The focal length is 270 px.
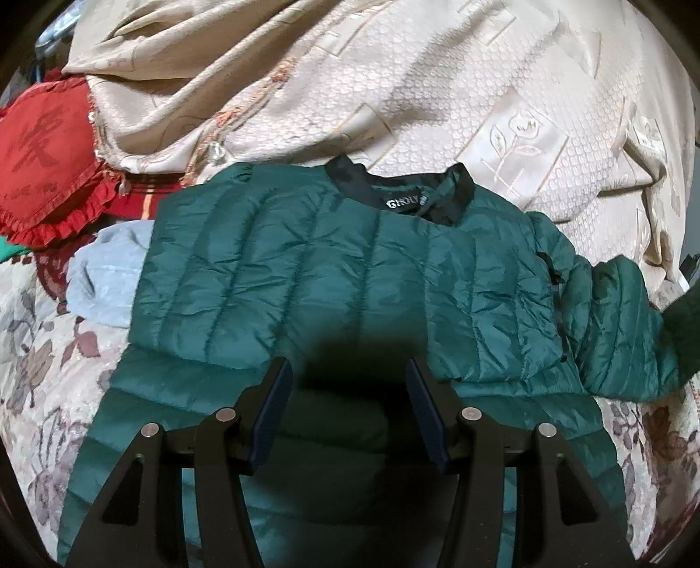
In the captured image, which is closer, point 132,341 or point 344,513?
point 344,513

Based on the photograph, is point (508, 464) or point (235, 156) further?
point (235, 156)

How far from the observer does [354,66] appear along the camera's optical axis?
0.727 feet

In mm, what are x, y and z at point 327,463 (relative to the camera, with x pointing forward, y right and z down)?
(129, -13, 95)

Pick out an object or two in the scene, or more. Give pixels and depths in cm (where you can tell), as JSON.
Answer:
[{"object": "green jacket", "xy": [341, 280], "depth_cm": 18.9}, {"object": "bed", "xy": [26, 350]}]

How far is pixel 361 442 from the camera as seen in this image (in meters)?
0.143

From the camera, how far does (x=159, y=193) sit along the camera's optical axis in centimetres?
29.9

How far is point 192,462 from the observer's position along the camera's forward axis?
62 millimetres

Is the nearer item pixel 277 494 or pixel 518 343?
pixel 277 494

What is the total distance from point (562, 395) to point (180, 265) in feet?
1.136

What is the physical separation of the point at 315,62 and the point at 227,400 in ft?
1.128

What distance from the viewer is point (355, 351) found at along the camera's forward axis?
17.0 centimetres

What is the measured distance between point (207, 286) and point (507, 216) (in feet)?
0.981

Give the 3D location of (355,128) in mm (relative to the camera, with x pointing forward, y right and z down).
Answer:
(250, 5, -176)

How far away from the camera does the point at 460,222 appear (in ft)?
0.832

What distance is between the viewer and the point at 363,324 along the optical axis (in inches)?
6.99

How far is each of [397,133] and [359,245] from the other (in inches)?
7.26

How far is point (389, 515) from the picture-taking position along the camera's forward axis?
109 mm
